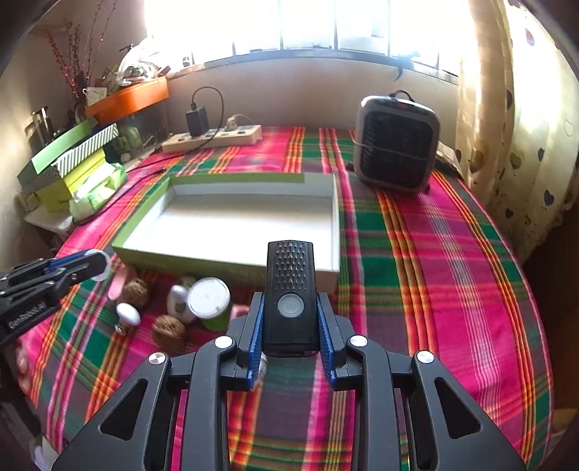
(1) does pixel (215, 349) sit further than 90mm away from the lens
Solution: No.
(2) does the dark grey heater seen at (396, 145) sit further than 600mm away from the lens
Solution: No.
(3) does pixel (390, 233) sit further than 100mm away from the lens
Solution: Yes.
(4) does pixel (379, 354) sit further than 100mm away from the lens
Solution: No.
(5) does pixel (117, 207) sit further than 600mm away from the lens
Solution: No.
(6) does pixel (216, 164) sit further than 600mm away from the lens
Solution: No.
